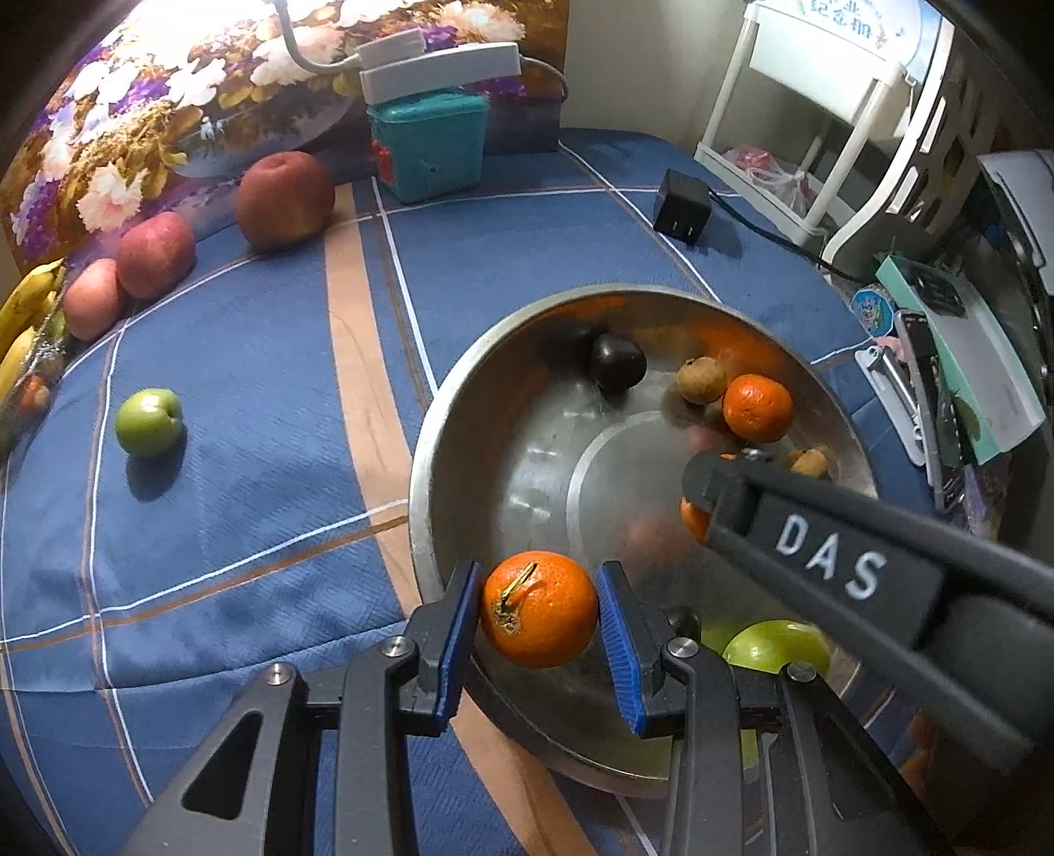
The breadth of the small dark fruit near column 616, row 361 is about 2.8cm.
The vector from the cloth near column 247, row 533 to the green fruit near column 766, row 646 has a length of 22.0cm.
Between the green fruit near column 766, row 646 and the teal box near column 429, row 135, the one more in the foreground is the green fruit.
